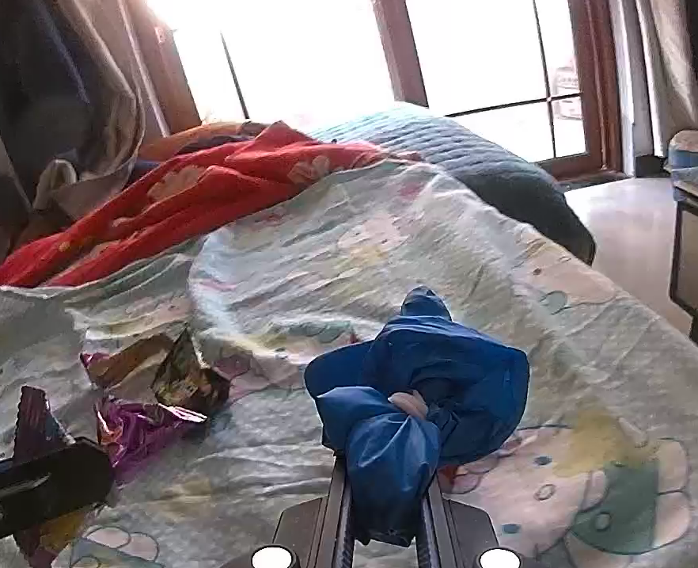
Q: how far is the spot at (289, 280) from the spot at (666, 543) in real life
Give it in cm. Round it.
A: Somewhere around 34 cm.
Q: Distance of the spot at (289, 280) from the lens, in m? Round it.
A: Looks like 0.41 m.
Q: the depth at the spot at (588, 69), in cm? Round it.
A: About 170 cm from the camera.
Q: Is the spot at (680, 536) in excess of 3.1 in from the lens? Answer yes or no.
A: Yes.
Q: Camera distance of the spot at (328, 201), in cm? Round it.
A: That's 53 cm.
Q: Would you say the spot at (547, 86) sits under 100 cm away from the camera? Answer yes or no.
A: No.
